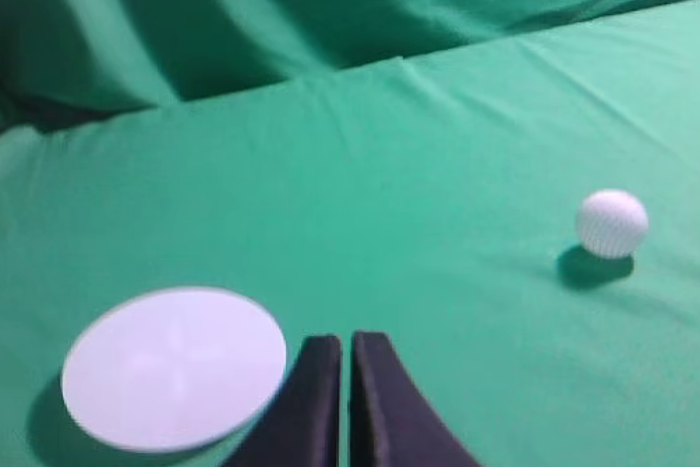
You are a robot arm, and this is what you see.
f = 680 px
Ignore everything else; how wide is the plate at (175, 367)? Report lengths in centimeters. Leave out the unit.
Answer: 11.7
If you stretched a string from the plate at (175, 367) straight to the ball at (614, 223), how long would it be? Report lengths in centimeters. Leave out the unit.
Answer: 25.9
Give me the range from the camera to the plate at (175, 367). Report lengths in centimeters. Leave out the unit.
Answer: 37.3
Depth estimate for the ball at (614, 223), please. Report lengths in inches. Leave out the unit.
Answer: 15.5
